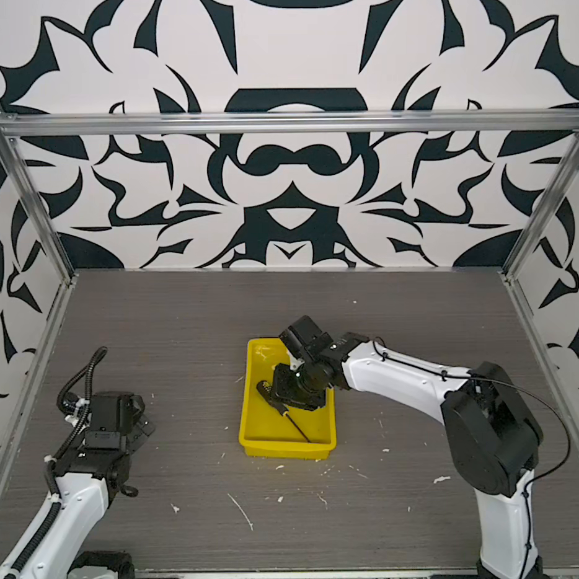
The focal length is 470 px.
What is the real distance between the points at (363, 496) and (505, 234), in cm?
77.3
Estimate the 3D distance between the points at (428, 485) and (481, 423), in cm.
41.5
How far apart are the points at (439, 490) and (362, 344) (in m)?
0.376
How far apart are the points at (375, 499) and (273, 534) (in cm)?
19.9
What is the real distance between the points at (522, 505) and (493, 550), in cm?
10.2
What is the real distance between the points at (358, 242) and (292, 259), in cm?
17.8
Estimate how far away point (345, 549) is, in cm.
81.0
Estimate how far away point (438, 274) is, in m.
1.257
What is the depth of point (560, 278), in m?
1.085
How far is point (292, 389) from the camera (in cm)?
83.8
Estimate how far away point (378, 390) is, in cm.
65.3
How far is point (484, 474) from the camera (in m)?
0.530
